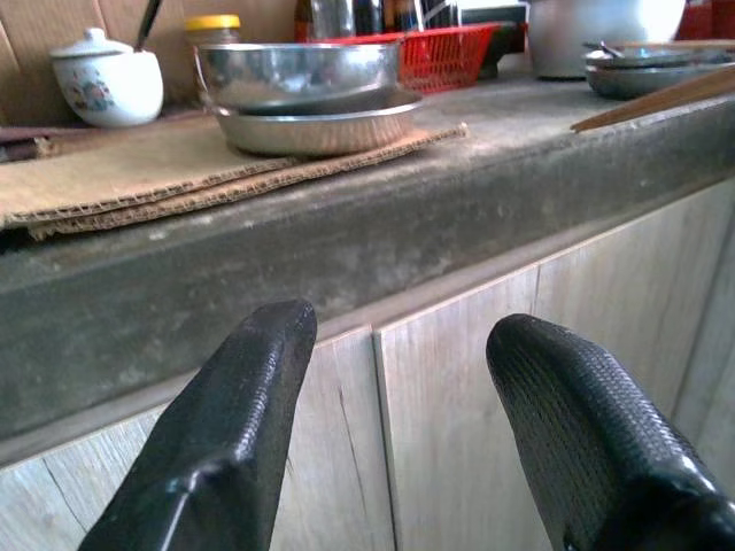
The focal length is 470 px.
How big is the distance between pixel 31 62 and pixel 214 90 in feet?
1.490

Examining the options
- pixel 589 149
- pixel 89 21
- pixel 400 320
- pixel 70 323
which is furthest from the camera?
pixel 89 21

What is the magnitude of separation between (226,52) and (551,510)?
0.300 metres

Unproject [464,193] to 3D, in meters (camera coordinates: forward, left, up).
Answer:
(0.308, -0.062, 0.053)

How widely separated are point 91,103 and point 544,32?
617mm

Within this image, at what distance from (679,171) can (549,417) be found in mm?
466

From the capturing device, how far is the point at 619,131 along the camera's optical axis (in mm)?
373

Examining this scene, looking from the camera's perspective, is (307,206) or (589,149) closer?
(307,206)

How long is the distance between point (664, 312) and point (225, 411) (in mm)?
594

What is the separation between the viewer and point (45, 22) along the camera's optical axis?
1.934 feet

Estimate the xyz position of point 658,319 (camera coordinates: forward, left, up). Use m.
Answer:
(0.534, -0.332, -0.053)

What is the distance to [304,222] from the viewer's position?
258 mm

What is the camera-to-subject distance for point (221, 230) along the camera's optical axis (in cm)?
23.8

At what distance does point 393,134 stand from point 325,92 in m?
0.055

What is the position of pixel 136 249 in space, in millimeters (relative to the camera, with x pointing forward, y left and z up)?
(223, 112, 12)

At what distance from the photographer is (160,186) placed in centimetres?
27.4

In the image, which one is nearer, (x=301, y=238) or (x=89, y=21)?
(x=301, y=238)

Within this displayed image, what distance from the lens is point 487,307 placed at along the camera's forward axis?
359 millimetres

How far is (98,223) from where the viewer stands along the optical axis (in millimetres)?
226

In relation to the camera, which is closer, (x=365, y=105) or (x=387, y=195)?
(x=387, y=195)

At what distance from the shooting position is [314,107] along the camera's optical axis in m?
0.301

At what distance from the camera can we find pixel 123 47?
0.559 meters

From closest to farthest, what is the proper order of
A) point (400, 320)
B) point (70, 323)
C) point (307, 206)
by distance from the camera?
1. point (70, 323)
2. point (307, 206)
3. point (400, 320)
